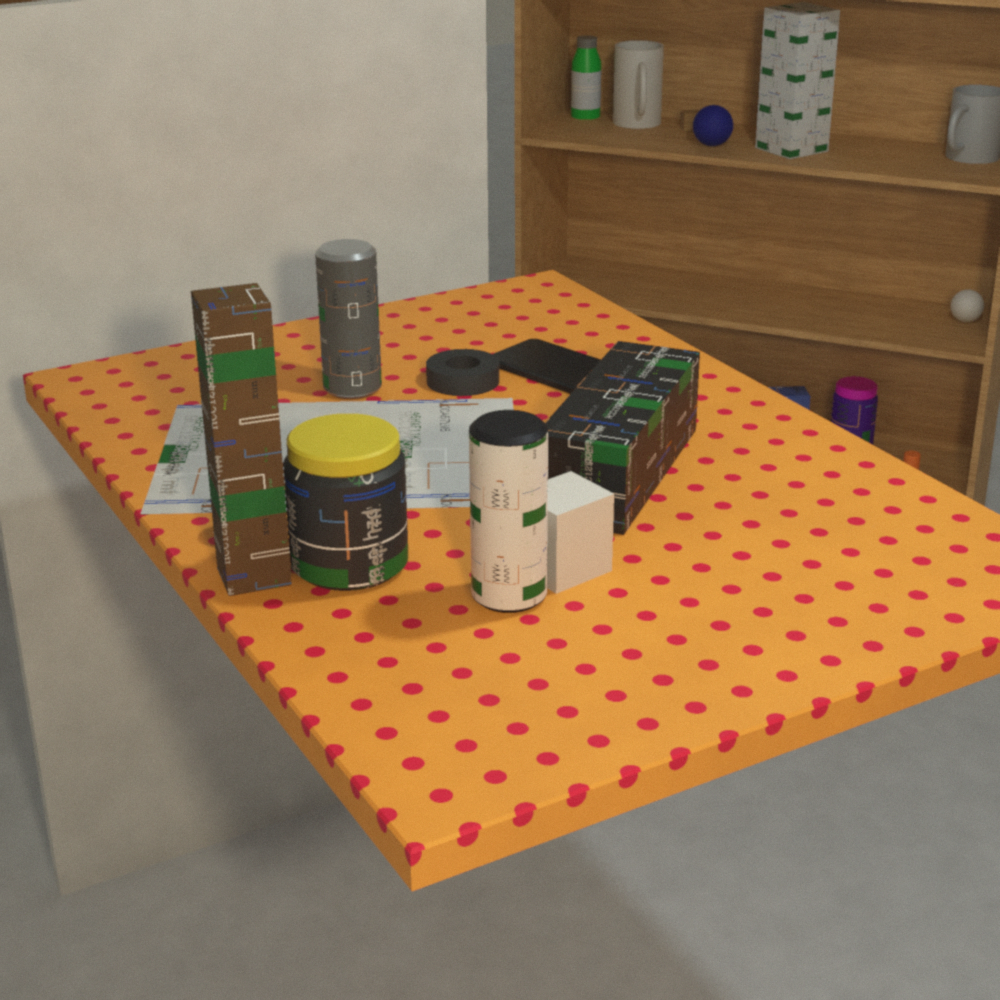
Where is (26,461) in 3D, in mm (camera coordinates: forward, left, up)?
(1754, 500, 41)

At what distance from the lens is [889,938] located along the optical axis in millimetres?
1921

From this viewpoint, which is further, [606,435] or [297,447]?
[606,435]

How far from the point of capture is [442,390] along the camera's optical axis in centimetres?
148.9

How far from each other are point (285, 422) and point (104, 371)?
217 mm

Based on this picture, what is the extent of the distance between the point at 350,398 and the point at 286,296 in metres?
0.388

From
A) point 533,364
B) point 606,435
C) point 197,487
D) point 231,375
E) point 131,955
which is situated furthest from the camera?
point 131,955

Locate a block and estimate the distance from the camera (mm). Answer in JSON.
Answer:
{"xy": [577, 531], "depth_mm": 1163}

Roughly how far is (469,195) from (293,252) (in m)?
0.221

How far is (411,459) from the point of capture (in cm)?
136.9

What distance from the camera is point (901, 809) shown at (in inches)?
84.06

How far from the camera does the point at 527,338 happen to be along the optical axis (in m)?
1.611

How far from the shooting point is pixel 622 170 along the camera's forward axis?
2.539 metres

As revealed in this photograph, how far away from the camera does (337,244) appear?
1447mm

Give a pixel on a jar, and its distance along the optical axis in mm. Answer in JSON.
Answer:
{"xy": [346, 501], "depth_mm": 1139}

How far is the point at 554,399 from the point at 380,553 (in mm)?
361

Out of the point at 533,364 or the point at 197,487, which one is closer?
the point at 197,487

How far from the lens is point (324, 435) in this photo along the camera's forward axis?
3.815 feet

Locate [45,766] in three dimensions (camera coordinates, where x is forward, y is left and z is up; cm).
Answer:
(191.4, 52.4, -30.7)
